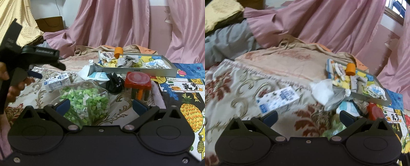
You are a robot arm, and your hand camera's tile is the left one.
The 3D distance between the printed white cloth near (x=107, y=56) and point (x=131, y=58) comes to 0.10 metres.
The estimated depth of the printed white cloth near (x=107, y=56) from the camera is 0.41 metres.
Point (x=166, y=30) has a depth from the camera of 0.54 metres.
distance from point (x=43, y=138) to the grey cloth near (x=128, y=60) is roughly 0.39 metres
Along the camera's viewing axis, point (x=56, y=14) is 1.19 metres out.
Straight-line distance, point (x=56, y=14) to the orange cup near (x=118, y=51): 1.60 metres.
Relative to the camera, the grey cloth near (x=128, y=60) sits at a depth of 0.38 metres.
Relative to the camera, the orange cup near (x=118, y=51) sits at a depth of 0.41 metres.
